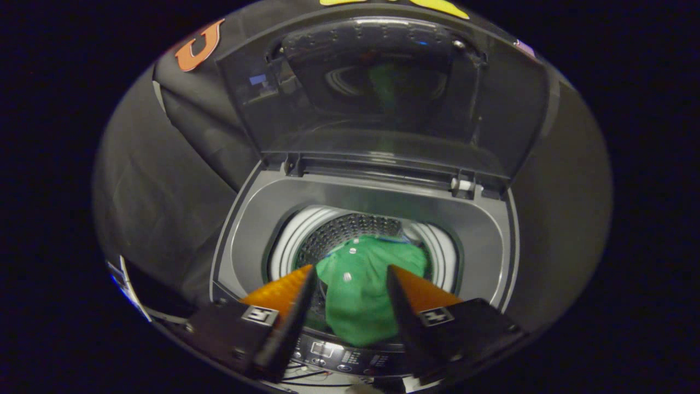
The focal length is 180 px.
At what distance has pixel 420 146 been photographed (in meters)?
0.19

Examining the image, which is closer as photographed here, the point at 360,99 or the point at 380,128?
the point at 360,99

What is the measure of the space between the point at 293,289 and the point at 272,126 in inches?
8.51

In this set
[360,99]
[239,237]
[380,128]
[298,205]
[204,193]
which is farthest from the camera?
[204,193]

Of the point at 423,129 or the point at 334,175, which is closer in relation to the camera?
the point at 423,129

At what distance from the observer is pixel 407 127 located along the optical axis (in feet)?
0.55

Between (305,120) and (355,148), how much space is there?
0.07 meters

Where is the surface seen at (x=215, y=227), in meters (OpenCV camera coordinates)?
(-0.851, 0.202, 0.810)

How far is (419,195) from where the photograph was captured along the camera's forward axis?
196 mm

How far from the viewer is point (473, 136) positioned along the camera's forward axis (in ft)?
0.49

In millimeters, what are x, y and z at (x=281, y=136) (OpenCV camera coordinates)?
(-100, -98, 211)

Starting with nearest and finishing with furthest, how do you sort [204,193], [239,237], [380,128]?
[380,128] → [239,237] → [204,193]

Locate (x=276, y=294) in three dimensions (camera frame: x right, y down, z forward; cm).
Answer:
(-5.1, 7.0, 8.9)

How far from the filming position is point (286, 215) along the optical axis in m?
0.29

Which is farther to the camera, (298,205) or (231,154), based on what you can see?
(231,154)

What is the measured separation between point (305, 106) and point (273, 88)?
50 millimetres

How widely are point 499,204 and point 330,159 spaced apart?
0.23 meters

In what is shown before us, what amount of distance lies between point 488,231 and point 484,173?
0.08 meters

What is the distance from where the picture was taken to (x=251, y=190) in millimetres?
241

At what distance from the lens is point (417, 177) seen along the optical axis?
206 mm

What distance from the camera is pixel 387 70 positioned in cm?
11.2

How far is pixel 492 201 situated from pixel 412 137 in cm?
13.4

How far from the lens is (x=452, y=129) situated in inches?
6.04
